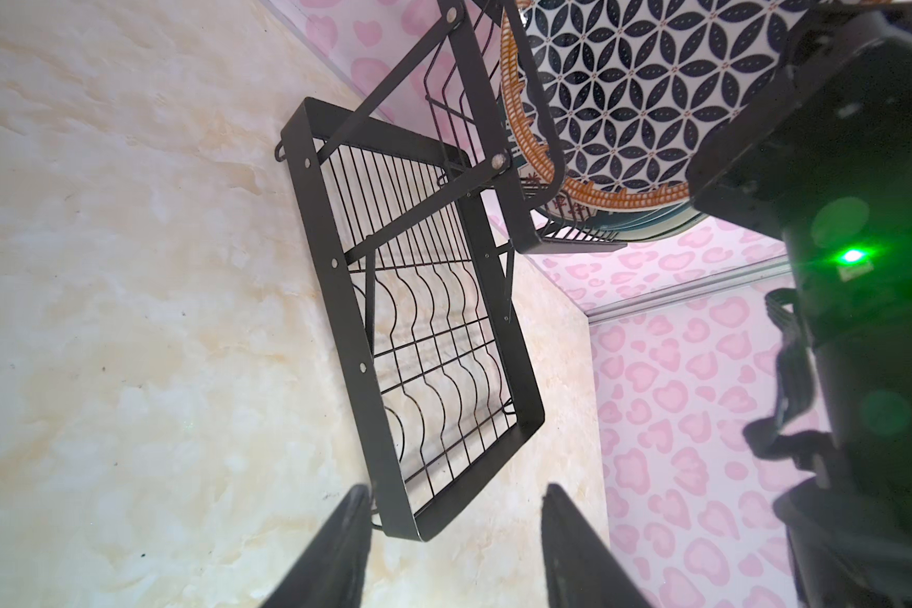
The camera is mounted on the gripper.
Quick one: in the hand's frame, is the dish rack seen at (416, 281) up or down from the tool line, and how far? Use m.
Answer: 0.103 m down
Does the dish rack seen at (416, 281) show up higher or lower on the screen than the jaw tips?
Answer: higher
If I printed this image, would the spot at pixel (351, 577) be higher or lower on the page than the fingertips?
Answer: lower
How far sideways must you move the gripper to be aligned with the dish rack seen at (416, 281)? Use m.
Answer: 0.053 m to the left
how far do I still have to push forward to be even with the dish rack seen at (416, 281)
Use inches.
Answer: about 14.8 in
